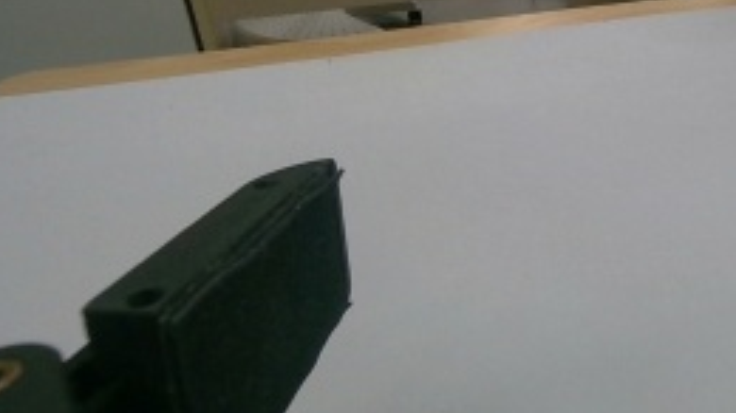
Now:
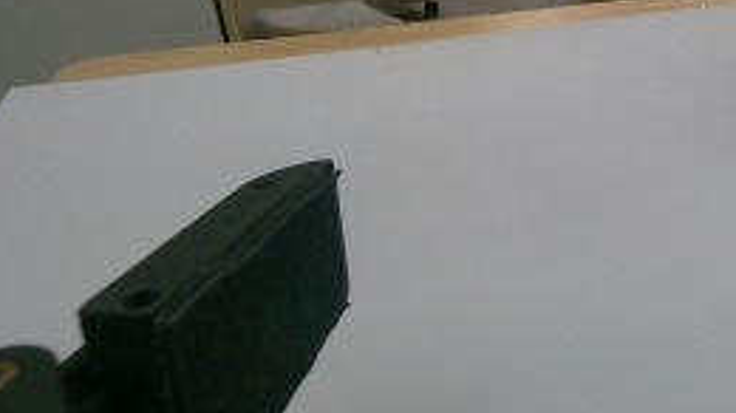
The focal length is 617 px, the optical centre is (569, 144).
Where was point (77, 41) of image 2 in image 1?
[46, 53]
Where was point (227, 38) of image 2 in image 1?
[202, 47]
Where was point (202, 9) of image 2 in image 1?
[175, 20]
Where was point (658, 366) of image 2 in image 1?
[593, 400]
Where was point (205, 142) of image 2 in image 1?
[133, 161]
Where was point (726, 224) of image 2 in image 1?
[678, 241]
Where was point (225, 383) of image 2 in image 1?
on the gripper
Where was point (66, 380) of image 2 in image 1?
on the gripper
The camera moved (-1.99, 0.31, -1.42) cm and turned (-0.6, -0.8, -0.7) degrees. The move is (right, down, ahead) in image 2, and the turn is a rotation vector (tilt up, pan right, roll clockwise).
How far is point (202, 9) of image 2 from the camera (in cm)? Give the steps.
In image 1: (175, 20)
Lens distortion: small
Without the rotation = (175, 20) rotated by (0.6, 0.8, 0.7) degrees = (188, 10)
Parallax in x = 188 - 202 = -14 px
Pixels from centre = 188 - 569 = -381 px
Depth = (focal length × move right - pixels from centre × move ahead) / parallax = (617 × (-1.99) - (-381) × (-1.42)) / (-14) = (-1227.83 - 541.02) / (-14) = -1768.85 / (-14) = 126.3 cm
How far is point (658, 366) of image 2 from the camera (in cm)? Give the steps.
In image 1: (593, 400)
Lens distortion: small
Without the rotation = (593, 400) rotated by (0.6, 0.8, 0.7) degrees = (598, 393)
Parallax in x = 598 - 658 = -60 px
Pixels from centre = 598 - 569 = 29 px
Depth = (focal length × move right - pixels from centre × move ahead) / parallax = (617 × (-1.99) - 29 × (-1.42)) / (-60) = (-1227.83 - (-41.18)) / (-60) = -1186.65 / (-60) = 19.8 cm
